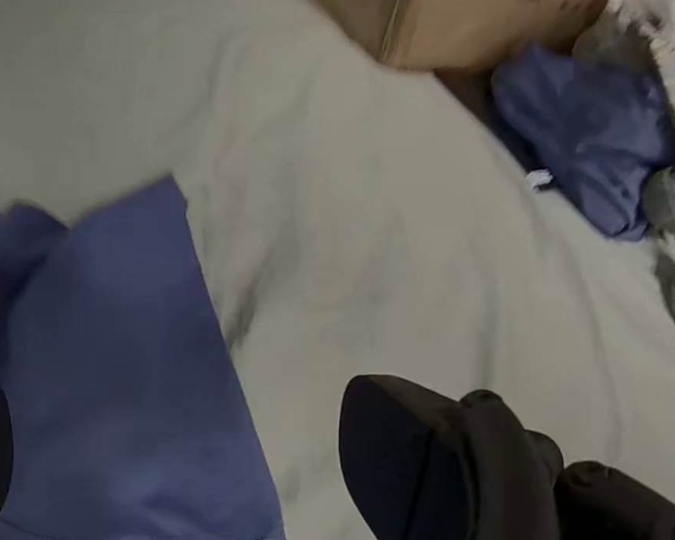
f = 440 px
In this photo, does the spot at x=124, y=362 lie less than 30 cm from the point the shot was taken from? Yep.
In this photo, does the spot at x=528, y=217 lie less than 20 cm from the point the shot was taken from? Nope.
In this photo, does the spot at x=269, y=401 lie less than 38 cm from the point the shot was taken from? Yep.
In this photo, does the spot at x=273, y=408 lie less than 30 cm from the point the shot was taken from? Yep.
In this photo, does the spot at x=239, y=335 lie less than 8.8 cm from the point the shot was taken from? Nope.
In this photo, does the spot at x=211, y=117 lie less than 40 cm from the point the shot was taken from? Yep.
